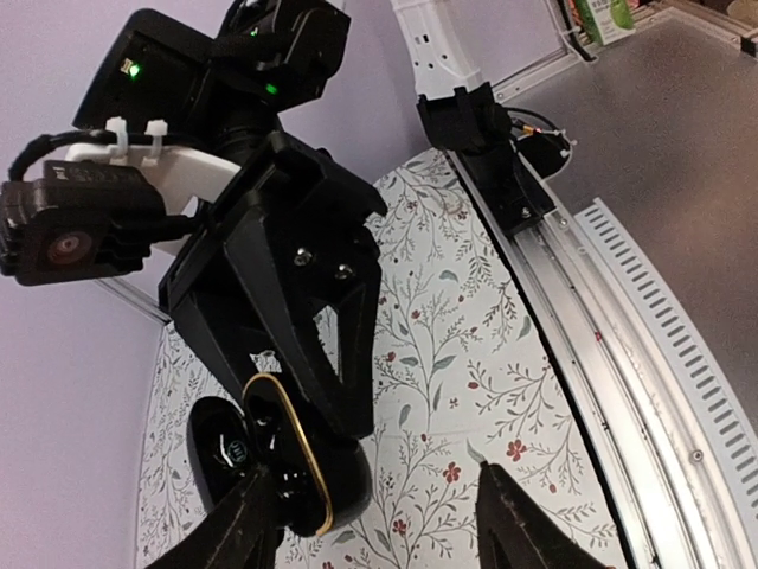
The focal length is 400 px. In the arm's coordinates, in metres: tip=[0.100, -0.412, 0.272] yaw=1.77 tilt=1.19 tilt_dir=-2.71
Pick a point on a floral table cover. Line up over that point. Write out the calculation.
Floral table cover: pixel (467, 390)
Where the gripper would land: (545, 519)
Gap right in the image ~ -0.056 m
Gap up in the image ~ 0.136 m
Image right, in the arm's axes = (cos(yaw), sin(yaw)) = (cos(1.77), sin(1.77)) = (-0.198, 0.980)
Image up, in the arm's axes = (-sin(yaw), cos(yaw)) = (-0.980, -0.198)
Move = gap right * image right + gap up * image up = -0.056 * (-0.198, 0.980) + 0.136 * (-0.980, -0.198) = (-0.122, -0.082) m
New position = tip + move = (0.100, -0.412) + (-0.122, -0.082) = (-0.022, -0.494) m
Distance to move = sqrt((-0.122)**2 + (-0.082)**2) = 0.147 m
Already lined up (within 0.02 m)? 0.147 >= 0.02, so no
